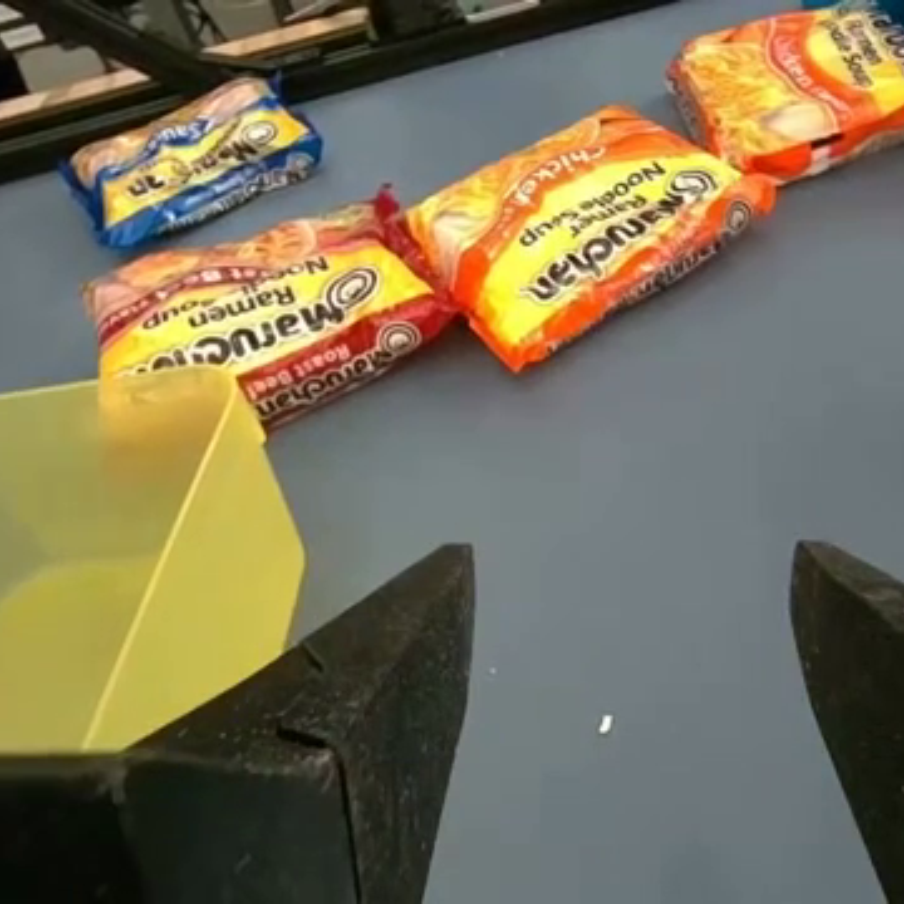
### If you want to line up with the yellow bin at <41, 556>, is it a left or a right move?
In the photo, the yellow bin is found to the left of the gripper.

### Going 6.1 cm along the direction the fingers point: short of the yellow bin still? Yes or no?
yes

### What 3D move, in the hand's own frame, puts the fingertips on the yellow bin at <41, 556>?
Measured from the fingertips in the gripper frame, the yellow bin at <41, 556> lies 18.8 cm to the left, 7.1 cm down and 14.3 cm forward.

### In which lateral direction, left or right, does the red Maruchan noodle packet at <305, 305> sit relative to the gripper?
The side of the gripper that the red Maruchan noodle packet at <305, 305> is on is the left.

